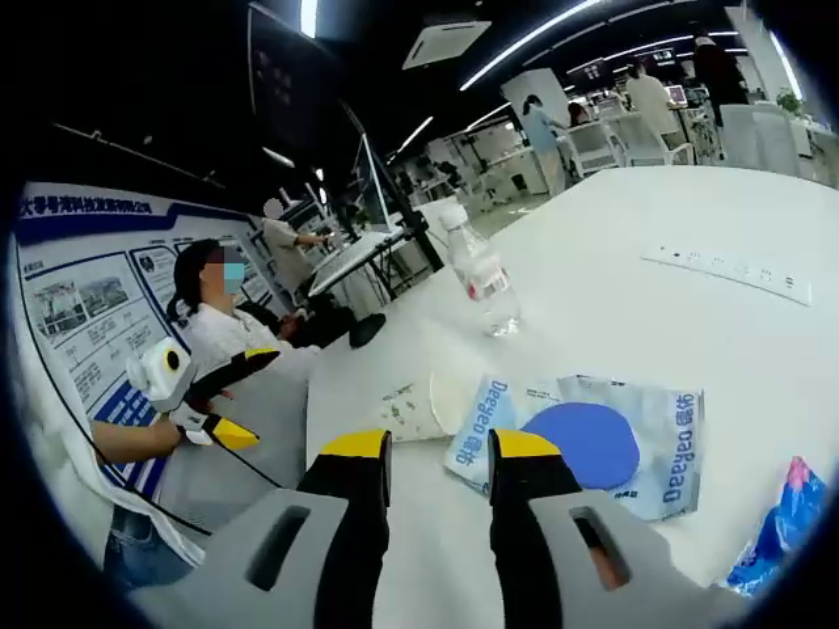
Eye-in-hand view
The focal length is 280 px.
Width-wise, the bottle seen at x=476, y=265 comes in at 55 mm.
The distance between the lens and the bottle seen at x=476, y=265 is 313 mm.
